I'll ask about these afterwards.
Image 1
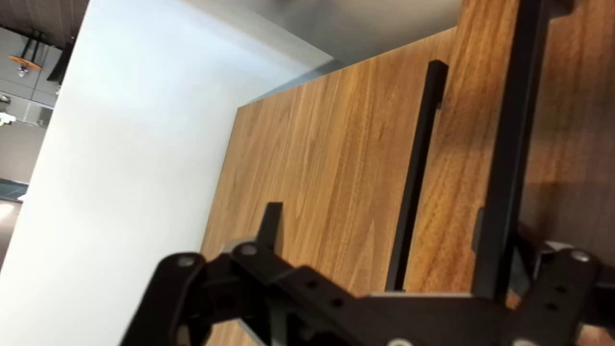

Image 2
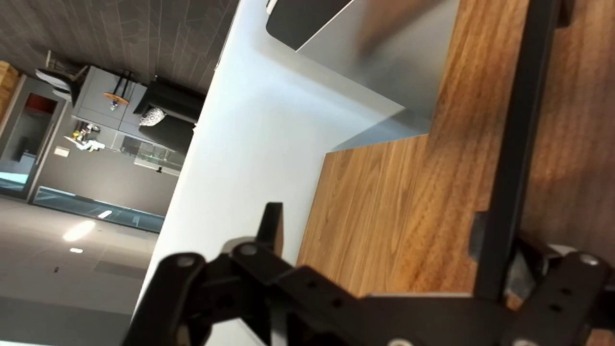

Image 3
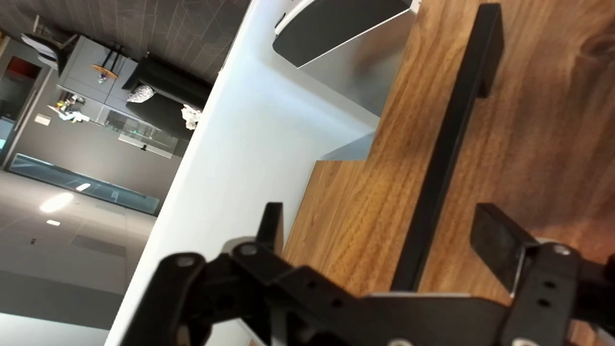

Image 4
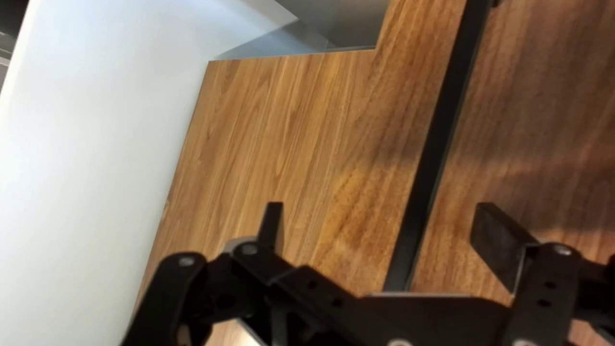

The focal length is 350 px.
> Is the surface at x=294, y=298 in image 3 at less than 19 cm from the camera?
Yes
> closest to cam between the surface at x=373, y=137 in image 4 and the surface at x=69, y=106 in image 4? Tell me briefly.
The surface at x=373, y=137 in image 4.
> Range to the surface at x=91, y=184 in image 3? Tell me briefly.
The depth is 628.2 cm.
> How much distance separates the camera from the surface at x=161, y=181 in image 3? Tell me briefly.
Looks like 657.5 cm.
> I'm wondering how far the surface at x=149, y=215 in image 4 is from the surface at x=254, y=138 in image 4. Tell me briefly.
Just about 34.6 cm.
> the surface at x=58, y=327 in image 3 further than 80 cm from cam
Yes
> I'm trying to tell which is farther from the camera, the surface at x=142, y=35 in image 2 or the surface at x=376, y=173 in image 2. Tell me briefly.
Farther: the surface at x=142, y=35 in image 2
